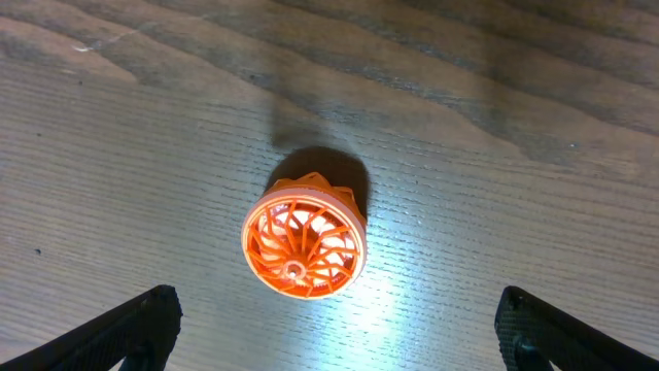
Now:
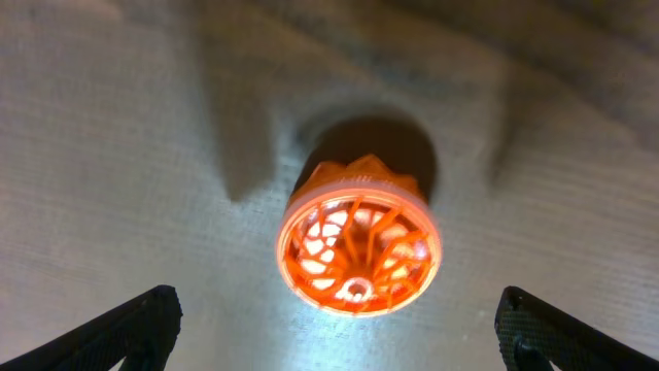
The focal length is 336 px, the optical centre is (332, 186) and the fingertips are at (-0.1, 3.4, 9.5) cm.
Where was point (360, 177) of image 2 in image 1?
[301, 187]
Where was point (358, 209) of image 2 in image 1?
[297, 209]
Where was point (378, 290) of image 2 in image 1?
[314, 272]
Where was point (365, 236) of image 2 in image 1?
[301, 230]
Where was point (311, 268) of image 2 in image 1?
[267, 257]
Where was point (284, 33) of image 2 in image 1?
[243, 86]
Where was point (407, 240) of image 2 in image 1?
[335, 233]
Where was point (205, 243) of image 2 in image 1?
[199, 245]
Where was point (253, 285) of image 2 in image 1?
[238, 281]
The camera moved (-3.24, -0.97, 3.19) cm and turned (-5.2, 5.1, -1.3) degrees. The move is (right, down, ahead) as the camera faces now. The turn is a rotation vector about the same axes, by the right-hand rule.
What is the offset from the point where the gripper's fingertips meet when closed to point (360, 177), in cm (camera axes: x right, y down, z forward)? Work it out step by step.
In image 1: (301, 187)
Lens distortion: small
With the camera's turn undone = (301, 187) rotated by (5.2, -5.1, 1.3) degrees = (271, 155)
Disparity in x = 271 - 360 = -89 px
Pixels from centre = 271 - 332 = -61 px
Depth = (focal length · move right - pixels from centre · move ahead) / disparity = (336 · (-3.24) - (-61) · 3.19) / (-89) = (-1088.64 - (-194.59)) / (-89) = -894.05 / (-89) = 10.0 cm
Right of the camera = (x - centre x) · depth / focal length = (360 - 332) · 10.0 / 336 = 0.8 cm
Down from the camera = (y - centre y) · depth / focal length = (177 - 186) · 10.0 / 336 = -0.3 cm
From the fingertips = (right, down, depth) - fingertips = (0.8, -0.3, 10.0) - (-0.1, 3.4, 9.5) = (0.9, -3.7, 0.5) cm
Is that point where the fingertips would close? no
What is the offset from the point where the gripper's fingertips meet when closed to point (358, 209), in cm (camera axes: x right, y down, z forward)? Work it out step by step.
In image 1: (297, 209)
Lens distortion: small
With the camera's turn undone = (297, 209) rotated by (5.2, -5.1, 1.3) degrees = (266, 177)
Disparity in x = 266 - 358 = -92 px
Pixels from centre = 266 - 332 = -66 px
Depth = (focal length · move right - pixels from centre · move ahead) / disparity = (336 · (-3.24) - (-66) · 3.19) / (-92) = (-1088.64 - (-210.54)) / (-92) = -878.1 / (-92) = 9.5 cm
Right of the camera = (x - centre x) · depth / focal length = (358 - 332) · 9.5 / 336 = 0.7 cm
Down from the camera = (y - centre y) · depth / focal length = (209 - 186) · 9.5 / 336 = 0.7 cm
From the fingertips = (right, down, depth) - fingertips = (0.7, 0.7, 9.5) - (-0.1, 3.4, 9.5) = (0.8, -2.7, 0.0) cm
Is that point where the fingertips would close? no
